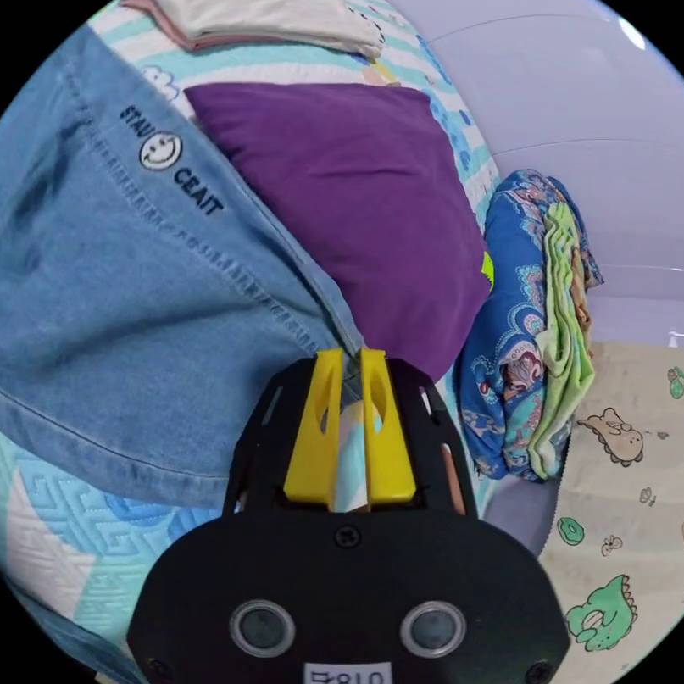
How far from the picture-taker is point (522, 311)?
0.37 meters

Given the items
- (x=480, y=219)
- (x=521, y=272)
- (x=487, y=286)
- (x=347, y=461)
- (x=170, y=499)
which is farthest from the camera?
(x=480, y=219)

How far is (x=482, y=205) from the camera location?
2.111 feet

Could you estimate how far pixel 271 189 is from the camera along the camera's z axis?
14.9cm

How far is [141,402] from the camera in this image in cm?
12.9

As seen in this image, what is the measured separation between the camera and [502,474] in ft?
2.04

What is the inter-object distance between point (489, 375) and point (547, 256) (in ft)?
1.36

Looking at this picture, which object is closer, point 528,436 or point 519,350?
point 519,350

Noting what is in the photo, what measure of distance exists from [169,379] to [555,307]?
2.033 ft

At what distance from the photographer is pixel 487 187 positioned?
2.273 feet

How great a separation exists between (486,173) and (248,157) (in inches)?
38.84

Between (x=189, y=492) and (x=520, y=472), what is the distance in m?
0.87

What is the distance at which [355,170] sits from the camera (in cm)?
17.7

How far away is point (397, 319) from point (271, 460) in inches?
6.98

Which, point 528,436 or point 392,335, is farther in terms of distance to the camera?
point 528,436

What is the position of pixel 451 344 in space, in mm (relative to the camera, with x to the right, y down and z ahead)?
(133, 2, 275)

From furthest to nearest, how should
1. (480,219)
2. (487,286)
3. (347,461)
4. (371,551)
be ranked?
(480,219), (487,286), (347,461), (371,551)

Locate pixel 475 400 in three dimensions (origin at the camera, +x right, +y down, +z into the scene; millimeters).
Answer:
(261, 112, 417)

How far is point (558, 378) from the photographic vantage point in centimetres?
30.5

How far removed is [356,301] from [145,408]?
0.597ft

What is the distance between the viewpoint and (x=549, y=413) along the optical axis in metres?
0.36

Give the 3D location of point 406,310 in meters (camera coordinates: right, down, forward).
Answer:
(0.060, -0.029, 0.218)

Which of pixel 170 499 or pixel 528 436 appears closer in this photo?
pixel 170 499
